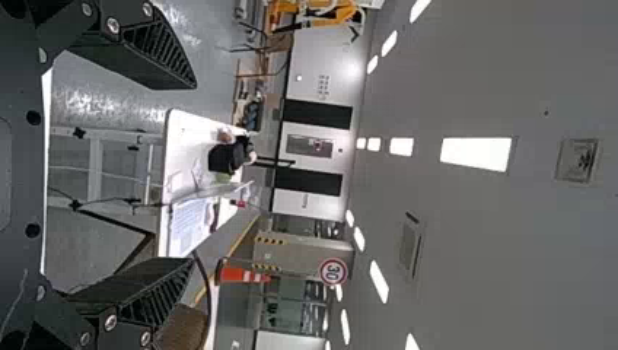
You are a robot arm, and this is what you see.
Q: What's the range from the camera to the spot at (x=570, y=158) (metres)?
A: From where the picture was taken, the spot at (x=570, y=158) is about 1.85 m away.
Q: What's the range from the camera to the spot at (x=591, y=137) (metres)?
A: Seen from the camera, the spot at (x=591, y=137) lies at a depth of 1.76 m.
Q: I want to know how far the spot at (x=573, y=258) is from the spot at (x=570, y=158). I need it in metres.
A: Straight-line distance, the spot at (x=573, y=258) to the spot at (x=570, y=158): 0.58 m.
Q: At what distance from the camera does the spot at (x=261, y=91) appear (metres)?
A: Along the camera's viewing axis, the spot at (x=261, y=91) is 5.77 m out.
